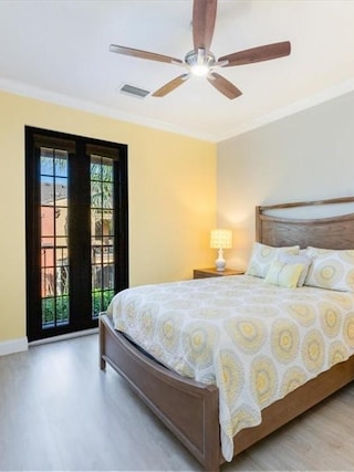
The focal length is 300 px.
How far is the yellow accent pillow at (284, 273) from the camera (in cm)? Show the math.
Edges: (266, 275), (301, 275)
True span ≈ 33.7 cm
Span in pixels = 301 − 266 = 35 px
Distance = focal length × true span ÷ span in pixels = 300 × 33.7 ÷ 35 = 288.9 cm
